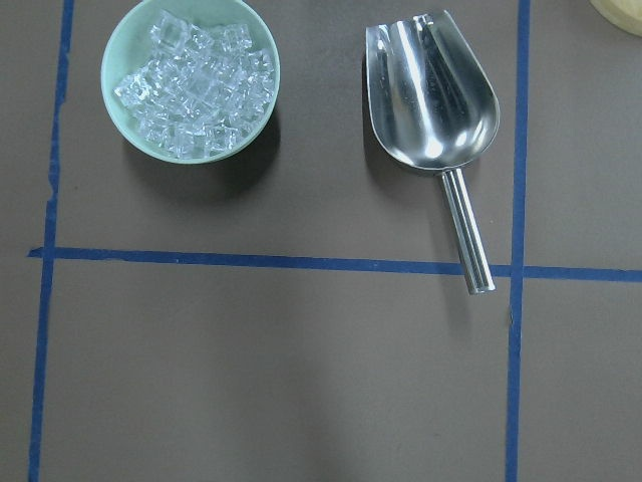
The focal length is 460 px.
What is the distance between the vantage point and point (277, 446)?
389 mm

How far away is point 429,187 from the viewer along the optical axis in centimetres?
39.5

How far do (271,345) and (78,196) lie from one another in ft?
0.69

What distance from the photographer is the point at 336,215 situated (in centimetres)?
39.5

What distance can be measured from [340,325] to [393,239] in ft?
0.28

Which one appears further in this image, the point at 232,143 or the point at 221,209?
the point at 221,209

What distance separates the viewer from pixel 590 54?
0.40 meters

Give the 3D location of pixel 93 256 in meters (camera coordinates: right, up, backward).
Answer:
(-0.197, -0.015, -0.400)

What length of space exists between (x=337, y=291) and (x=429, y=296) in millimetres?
78

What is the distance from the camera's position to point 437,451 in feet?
1.26

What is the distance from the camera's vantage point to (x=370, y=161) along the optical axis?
397mm

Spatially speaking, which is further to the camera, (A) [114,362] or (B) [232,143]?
(A) [114,362]

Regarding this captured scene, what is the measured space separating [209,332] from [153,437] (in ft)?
0.33

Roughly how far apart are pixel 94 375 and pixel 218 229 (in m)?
0.16

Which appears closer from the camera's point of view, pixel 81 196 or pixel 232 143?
pixel 232 143

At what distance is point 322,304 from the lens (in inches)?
15.46

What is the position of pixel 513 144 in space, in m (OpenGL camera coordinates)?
(0.162, 0.081, -0.394)

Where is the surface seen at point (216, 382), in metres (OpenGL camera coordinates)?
(-0.090, -0.120, -0.392)

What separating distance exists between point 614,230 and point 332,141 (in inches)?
9.79

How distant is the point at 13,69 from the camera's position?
409 millimetres

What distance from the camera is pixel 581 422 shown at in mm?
382
